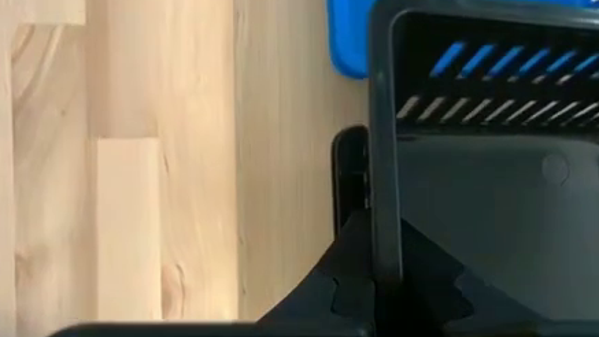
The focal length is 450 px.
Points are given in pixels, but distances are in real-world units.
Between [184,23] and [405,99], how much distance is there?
24.6 cm

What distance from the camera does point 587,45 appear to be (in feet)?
0.329

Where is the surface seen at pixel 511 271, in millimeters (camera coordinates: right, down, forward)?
(71, 35, 144)

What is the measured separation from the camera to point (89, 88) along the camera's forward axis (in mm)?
318

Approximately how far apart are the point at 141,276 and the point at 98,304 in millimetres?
34

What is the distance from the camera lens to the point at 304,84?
193 millimetres

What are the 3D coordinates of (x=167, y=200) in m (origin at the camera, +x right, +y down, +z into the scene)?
(-0.093, 0.023, 0.328)

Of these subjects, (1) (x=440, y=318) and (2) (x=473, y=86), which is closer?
(1) (x=440, y=318)

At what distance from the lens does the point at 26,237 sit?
315 millimetres

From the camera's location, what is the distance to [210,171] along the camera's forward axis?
33.2 centimetres

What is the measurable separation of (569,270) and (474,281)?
0.341 feet

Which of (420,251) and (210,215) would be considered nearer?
(420,251)

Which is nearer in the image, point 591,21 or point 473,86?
point 591,21

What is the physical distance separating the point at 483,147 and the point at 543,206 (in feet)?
0.097

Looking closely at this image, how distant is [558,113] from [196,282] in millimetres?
271

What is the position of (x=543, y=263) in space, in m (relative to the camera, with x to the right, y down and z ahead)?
(0.083, 0.033, 0.146)

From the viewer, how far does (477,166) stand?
0.482 ft

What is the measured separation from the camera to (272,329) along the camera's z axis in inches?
1.40

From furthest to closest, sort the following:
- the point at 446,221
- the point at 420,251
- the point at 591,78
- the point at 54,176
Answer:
the point at 54,176 → the point at 446,221 → the point at 591,78 → the point at 420,251

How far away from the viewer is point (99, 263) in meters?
0.322

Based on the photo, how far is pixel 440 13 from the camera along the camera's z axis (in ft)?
0.293

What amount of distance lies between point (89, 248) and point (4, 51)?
14.4 centimetres

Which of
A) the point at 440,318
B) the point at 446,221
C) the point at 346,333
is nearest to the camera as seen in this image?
the point at 346,333
